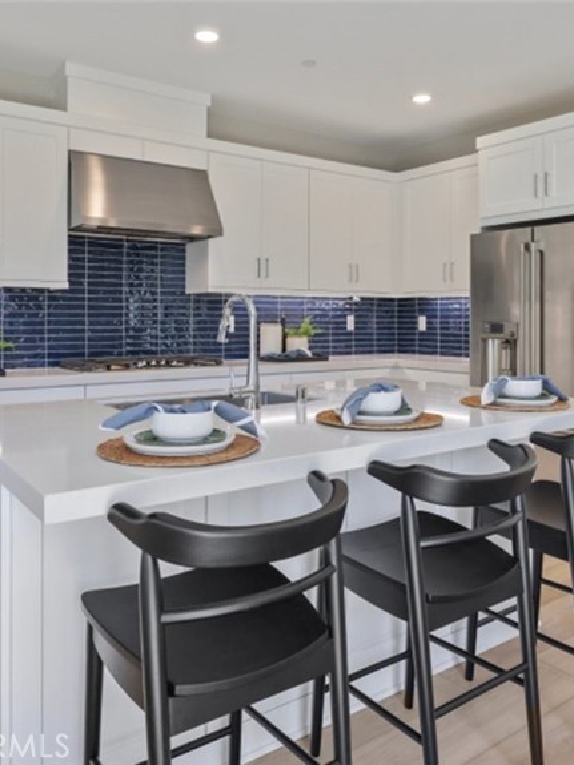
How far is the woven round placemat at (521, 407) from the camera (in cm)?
221.4
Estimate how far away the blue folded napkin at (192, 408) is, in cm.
168.2
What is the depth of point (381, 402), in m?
1.937
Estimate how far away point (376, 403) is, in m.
1.928
